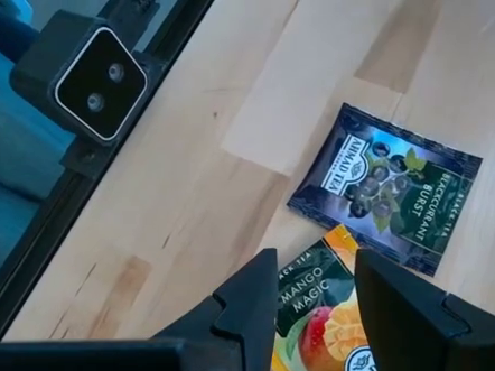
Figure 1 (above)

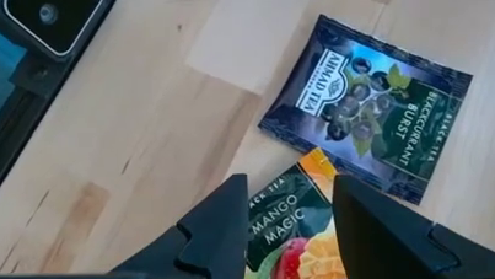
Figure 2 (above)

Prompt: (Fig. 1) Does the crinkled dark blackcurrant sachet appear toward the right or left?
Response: Right

